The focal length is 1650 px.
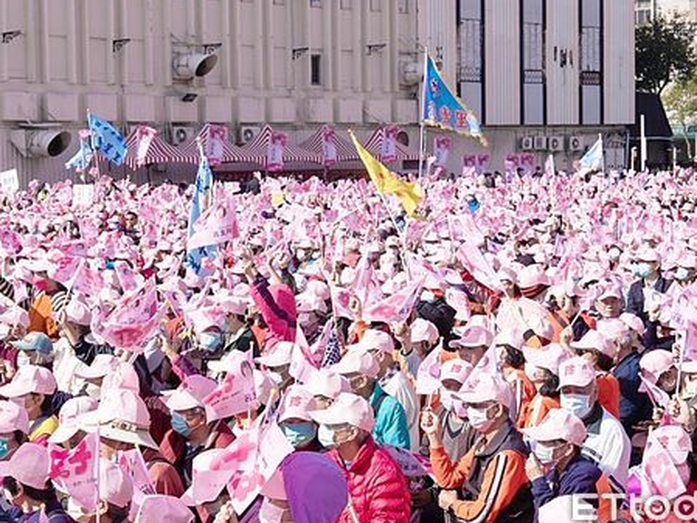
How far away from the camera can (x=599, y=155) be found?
36.3 meters

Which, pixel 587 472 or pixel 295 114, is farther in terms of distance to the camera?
pixel 295 114

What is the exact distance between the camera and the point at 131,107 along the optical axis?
4428 centimetres

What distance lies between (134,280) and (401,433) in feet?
20.7

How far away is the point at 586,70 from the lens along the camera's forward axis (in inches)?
2320

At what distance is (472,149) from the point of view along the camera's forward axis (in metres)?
55.5

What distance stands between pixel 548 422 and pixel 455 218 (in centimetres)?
1172

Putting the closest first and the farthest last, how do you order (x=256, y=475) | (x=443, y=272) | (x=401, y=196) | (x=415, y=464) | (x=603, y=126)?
(x=256, y=475), (x=415, y=464), (x=443, y=272), (x=401, y=196), (x=603, y=126)

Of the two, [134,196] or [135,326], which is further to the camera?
[134,196]

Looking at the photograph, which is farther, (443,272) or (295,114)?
(295,114)

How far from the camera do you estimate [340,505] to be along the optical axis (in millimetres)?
6100

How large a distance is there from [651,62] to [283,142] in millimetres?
29829

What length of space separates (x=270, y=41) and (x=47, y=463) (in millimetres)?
41928

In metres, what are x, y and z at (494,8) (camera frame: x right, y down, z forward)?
(4.87, -8.45, 54.99)

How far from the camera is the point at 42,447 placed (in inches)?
270

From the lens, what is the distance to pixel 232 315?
1167cm

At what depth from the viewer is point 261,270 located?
1538 centimetres

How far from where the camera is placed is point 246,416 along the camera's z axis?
26.8ft

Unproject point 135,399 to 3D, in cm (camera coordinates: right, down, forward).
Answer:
(-97, 63, 755)

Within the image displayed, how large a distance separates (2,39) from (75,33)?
230 centimetres

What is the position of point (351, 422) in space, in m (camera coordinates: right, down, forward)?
(0.01, 0.68, 6.97)

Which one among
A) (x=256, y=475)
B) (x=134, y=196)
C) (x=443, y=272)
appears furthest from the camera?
(x=134, y=196)

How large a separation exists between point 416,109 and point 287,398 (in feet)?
149
